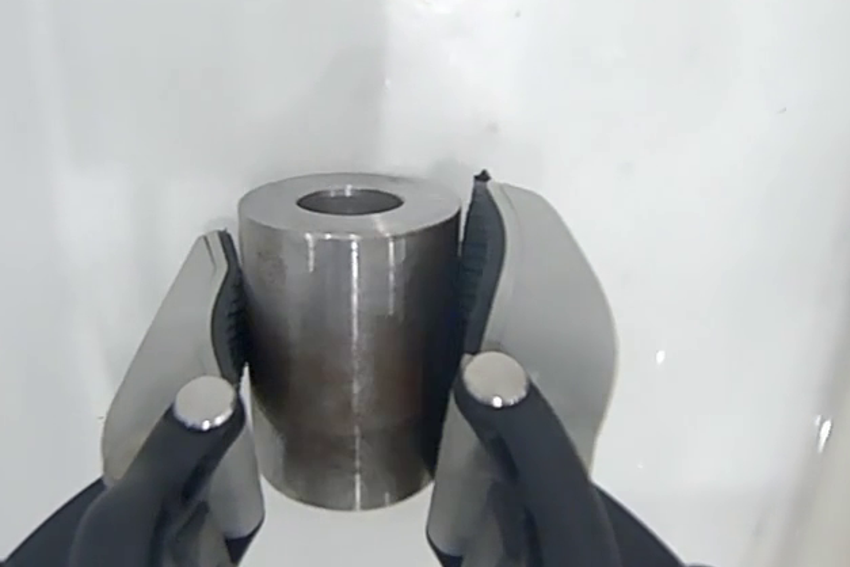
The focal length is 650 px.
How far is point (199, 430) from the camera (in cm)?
8.4
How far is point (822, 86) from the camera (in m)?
0.124
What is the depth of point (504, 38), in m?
0.123
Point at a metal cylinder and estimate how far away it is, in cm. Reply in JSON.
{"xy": [350, 261], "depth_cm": 9.9}
